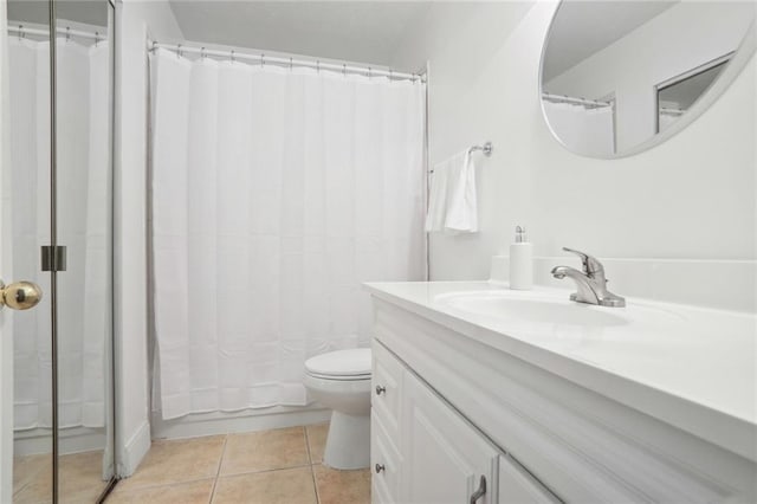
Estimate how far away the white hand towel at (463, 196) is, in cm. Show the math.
Edges: (468, 151), (467, 232)
Physical size ≈ 33.4 cm
Size in pixels = sqrt((468 - 467)^2 + (232 - 151)^2) = 81 px
Focal length ≈ 380 px
Distance = focal length * physical size / size in pixels = 380 * 33.4 / 81 = 156.7 cm
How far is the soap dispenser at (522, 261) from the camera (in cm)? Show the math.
Edges: (520, 226), (520, 290)
Physical size ≈ 19.1 cm
Size in pixels = 290 - 226 = 64 px
Distance = focal length * physical size / size in pixels = 380 * 19.1 / 64 = 113.4 cm
